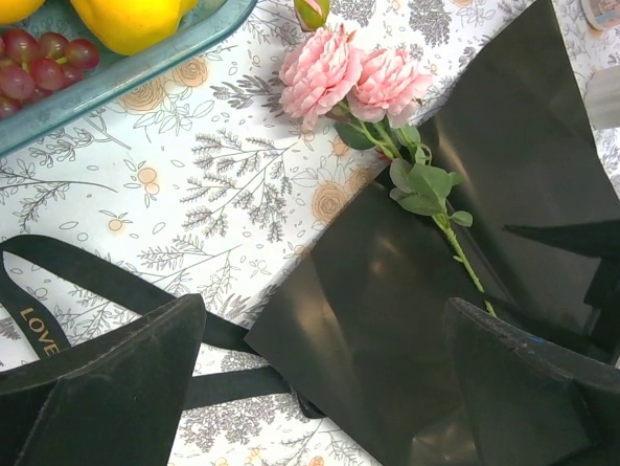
[INFO] the dark glossy wrapping paper at [351, 327] sideways correction: 2.5 cm right
[INFO] the yellow fruit at [129, 26] sideways correction: 11.4 cm left
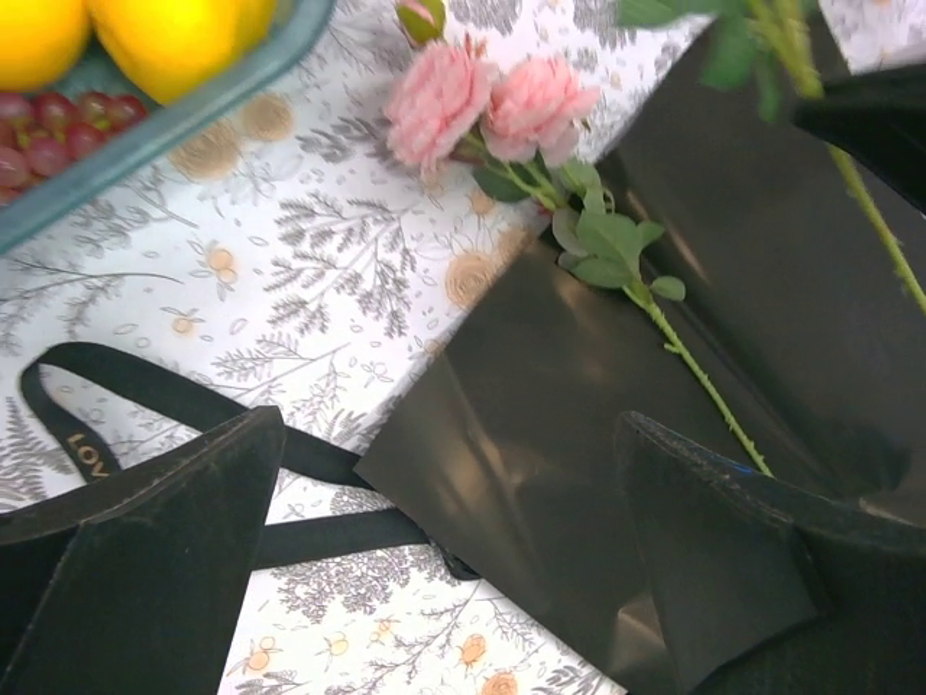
[INFO] the thin green stem at [644, 303] sideways correction: 13.9 cm right
[INFO] the yellow fruit at [44, 32] sideways correction: 18.1 cm left
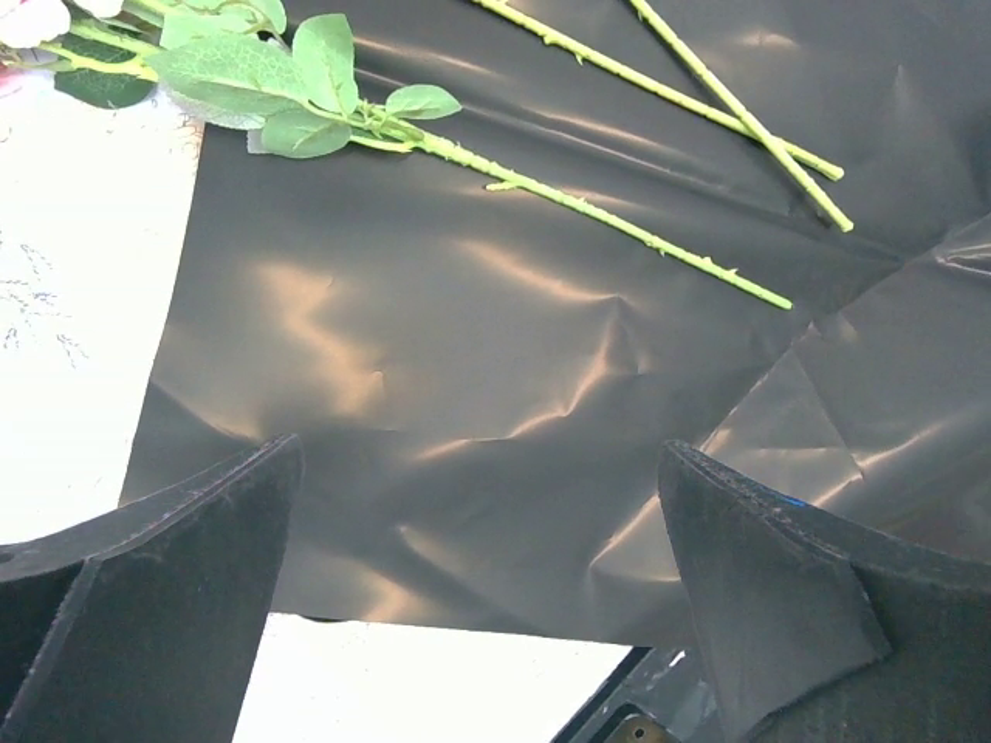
[INFO] the dark glossy wrapping paper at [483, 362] sideways correction: 0.1 cm right
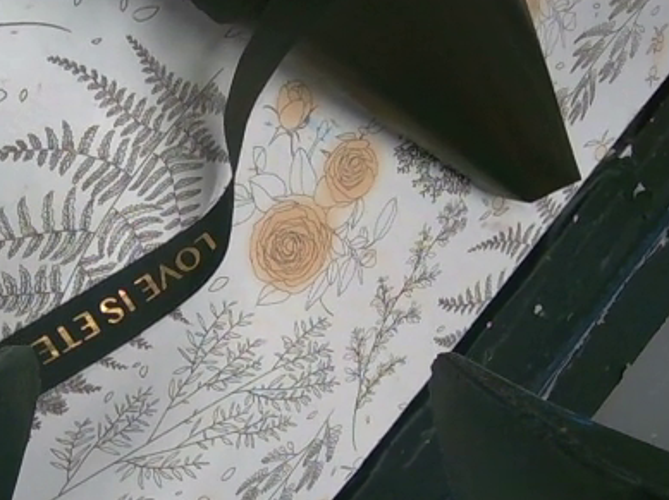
[INFO] the dark glossy wrapping paper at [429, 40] sideways correction: 6.6 cm right
